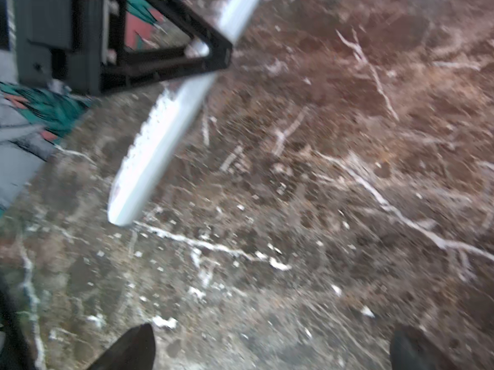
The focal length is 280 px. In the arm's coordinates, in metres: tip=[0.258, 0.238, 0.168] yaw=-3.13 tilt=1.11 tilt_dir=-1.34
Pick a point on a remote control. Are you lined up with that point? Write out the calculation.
Remote control: at (166, 129)
Where the gripper would land if lowered straight down: (350, 367)
Offset right in the picture ~ -0.074 m
Offset up in the picture ~ 0.123 m
Picture right, in the arm's axes = (cos(yaw), sin(yaw)) = (cos(-3.13), sin(-3.13)) = (-1.000, -0.012)
Picture up, in the arm's axes = (-sin(yaw), cos(yaw)) = (0.012, -1.000)
Move = offset right * picture right + offset up * picture up = -0.074 * (-1.000, -0.012) + 0.123 * (0.012, -1.000) = (0.075, -0.122) m
New position = tip + move = (0.258, 0.238) + (0.075, -0.122) = (0.333, 0.116) m
Distance to move = sqrt(0.075**2 + (-0.122)**2) = 0.143 m
Lined up (within 0.02 m)? 0.143 >= 0.02, so no
